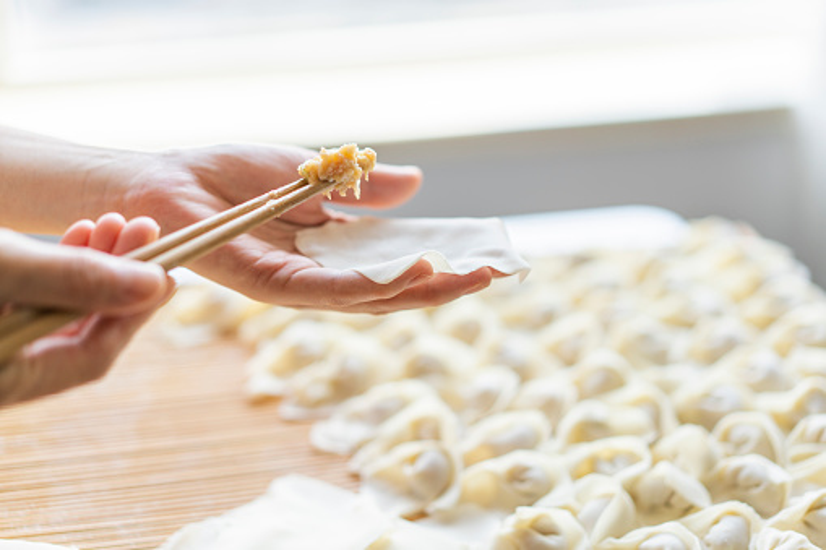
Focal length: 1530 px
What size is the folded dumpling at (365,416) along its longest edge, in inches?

Around 2.1 in, longest side.

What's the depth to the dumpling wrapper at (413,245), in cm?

That's 60.1 cm.

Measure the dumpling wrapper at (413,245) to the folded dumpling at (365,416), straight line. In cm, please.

It comes to 9.3 cm.

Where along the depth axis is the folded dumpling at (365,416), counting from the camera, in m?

0.657 m or so.

